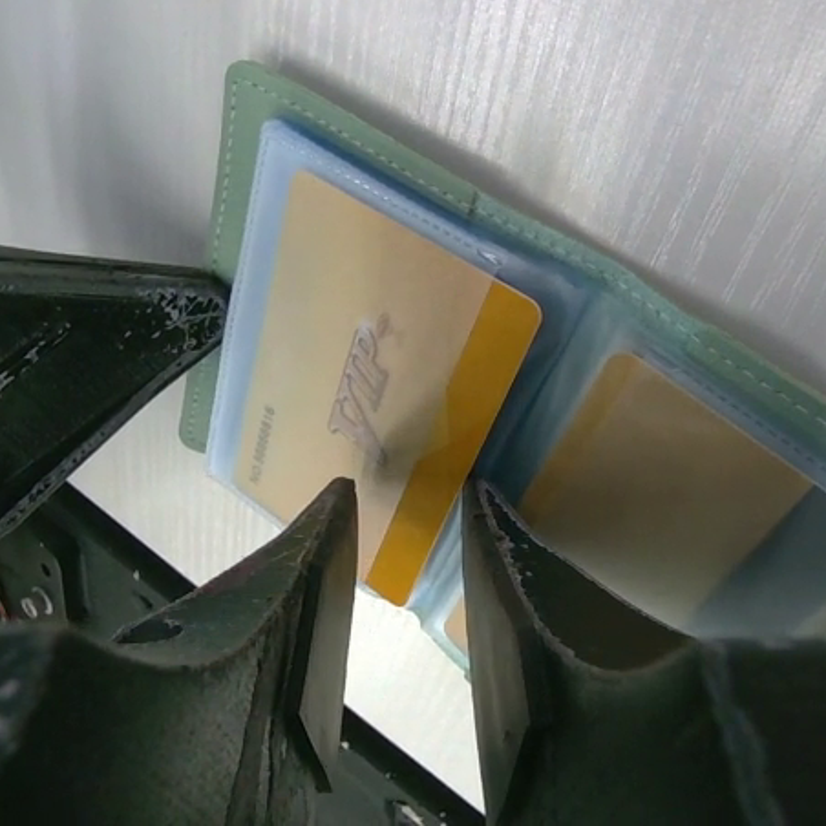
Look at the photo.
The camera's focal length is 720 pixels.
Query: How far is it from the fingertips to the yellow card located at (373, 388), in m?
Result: 0.023 meters
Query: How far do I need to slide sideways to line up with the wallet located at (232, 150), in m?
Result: left: 0.038 meters
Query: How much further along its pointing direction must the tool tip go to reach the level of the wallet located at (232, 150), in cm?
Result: 5.8 centimeters
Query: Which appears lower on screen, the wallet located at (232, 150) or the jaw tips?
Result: the jaw tips
